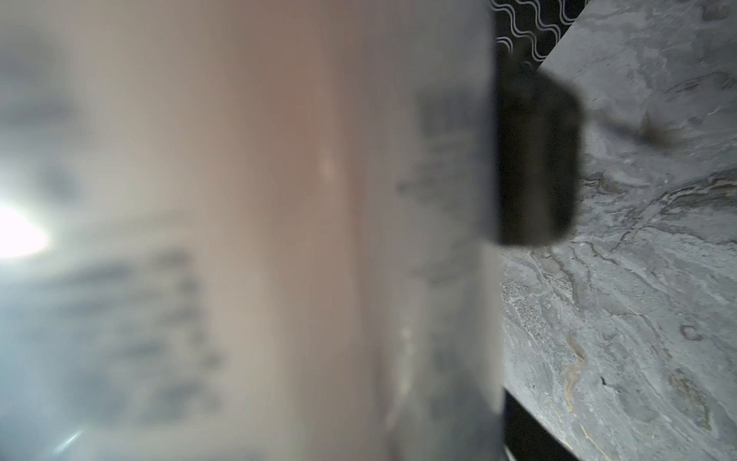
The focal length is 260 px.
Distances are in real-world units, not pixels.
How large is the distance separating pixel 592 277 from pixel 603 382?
0.354ft

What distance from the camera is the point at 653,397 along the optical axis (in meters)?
0.233

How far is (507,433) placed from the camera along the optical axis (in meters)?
0.069

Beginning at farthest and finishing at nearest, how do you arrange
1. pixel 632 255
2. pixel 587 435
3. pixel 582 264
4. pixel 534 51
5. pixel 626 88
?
pixel 534 51
pixel 626 88
pixel 582 264
pixel 632 255
pixel 587 435

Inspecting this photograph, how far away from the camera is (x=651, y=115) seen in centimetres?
33.5

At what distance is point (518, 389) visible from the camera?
32.7cm

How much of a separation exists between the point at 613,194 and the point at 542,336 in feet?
0.635

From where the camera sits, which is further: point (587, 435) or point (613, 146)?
point (613, 146)

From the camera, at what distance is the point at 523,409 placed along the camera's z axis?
7.2cm

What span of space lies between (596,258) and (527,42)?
1.657 ft

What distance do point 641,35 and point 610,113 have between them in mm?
130

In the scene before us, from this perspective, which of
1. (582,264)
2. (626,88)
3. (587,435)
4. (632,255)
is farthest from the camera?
(626,88)

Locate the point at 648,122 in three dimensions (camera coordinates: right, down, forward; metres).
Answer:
(0.380, -0.124, 0.335)

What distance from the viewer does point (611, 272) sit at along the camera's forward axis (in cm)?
29.8

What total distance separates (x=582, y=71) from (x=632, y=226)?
0.315 meters

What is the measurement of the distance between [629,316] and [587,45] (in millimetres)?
472

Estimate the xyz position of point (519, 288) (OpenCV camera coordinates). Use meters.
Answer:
(0.241, 0.087, 0.382)

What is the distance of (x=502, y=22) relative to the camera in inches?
22.14

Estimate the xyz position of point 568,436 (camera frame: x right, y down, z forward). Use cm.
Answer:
(22.1, 20.5, 26.8)

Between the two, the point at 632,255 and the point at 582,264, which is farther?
the point at 582,264

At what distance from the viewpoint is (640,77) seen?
369 millimetres

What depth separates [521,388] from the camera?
0.324m

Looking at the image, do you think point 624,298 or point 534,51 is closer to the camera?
point 624,298
